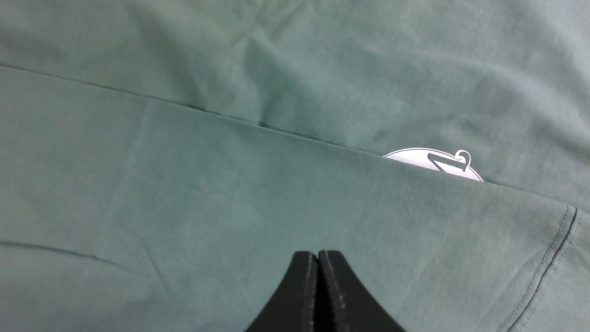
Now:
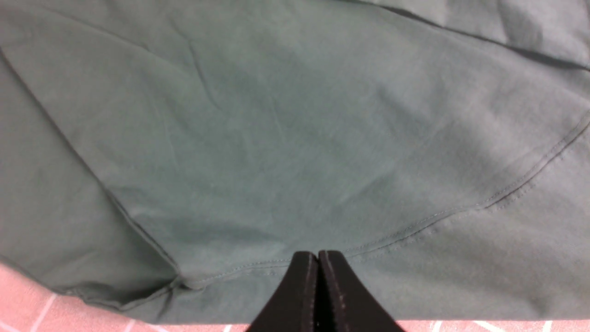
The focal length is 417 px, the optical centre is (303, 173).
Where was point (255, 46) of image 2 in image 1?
[245, 64]
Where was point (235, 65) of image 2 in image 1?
[226, 83]
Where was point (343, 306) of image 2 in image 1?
on the gripper
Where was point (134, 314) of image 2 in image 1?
out of view
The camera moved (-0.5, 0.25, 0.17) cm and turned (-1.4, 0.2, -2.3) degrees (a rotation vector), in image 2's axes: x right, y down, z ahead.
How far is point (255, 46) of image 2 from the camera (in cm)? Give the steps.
Match in image 1: (245, 64)
Lens distortion: small
With the camera's turn undone = (245, 64) rotated by (1.4, -0.2, 2.3) degrees = (248, 51)
Disparity in x = 248 - 255 = -7 px, too small to triangulate
Depth by eye ~ 27.4 cm
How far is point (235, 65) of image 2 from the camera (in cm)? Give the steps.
Match in image 1: (226, 83)
Lens distortion: small
With the camera's turn undone = (226, 83) rotated by (1.4, -0.2, 2.3) degrees = (228, 69)
Disparity in x = 228 - 235 = -7 px, too small to triangulate
Depth by eye ~ 27.3 cm
